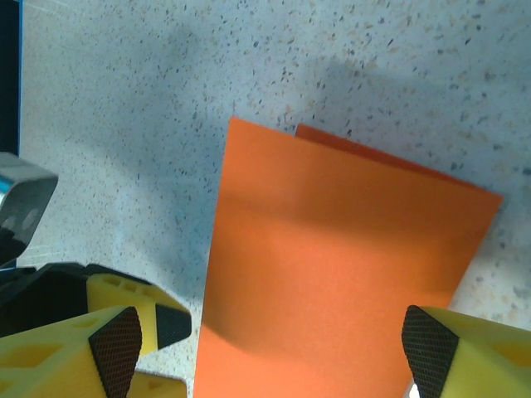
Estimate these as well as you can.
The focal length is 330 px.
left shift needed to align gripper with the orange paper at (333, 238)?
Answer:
No.
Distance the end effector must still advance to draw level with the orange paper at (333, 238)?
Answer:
Moving straight along its axis, the tool tip reaches the level of the orange paper at (333, 238) after 1.6 inches.
